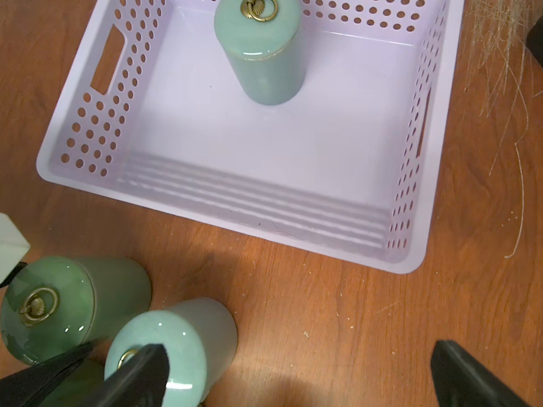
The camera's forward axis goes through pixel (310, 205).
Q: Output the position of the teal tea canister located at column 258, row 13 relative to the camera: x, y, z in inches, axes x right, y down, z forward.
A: [-1.4, -5.8, 9.3]
